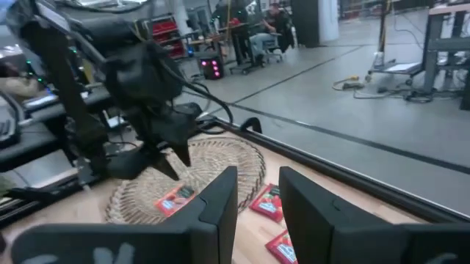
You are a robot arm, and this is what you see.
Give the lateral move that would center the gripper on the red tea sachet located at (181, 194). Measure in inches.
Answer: That's 4.9 inches to the left.
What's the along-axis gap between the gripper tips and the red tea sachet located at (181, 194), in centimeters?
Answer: 32.8 centimeters more.
